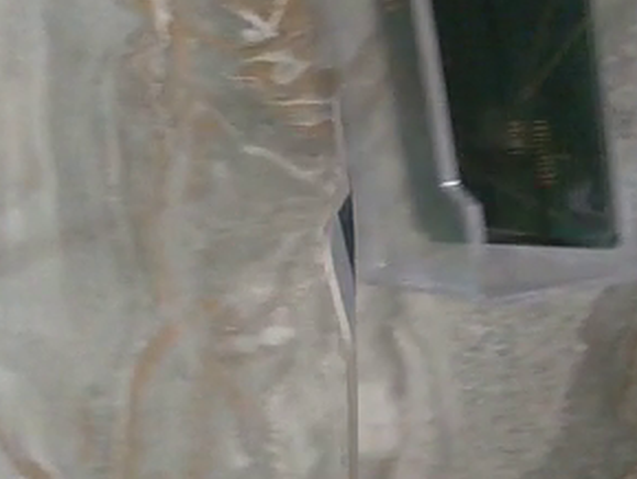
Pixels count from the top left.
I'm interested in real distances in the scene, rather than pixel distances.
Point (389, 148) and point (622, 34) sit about seven centimetres from each other.
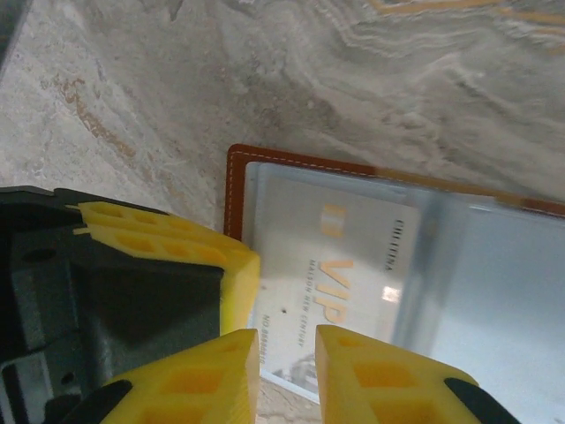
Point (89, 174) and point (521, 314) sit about twenty-one centimetres from each other.
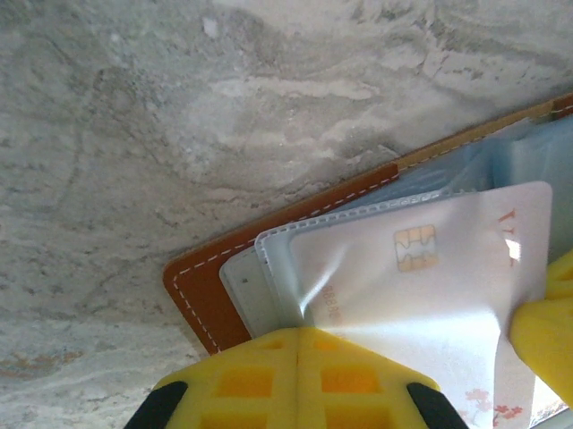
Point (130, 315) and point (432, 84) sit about eight centimetres from each other.
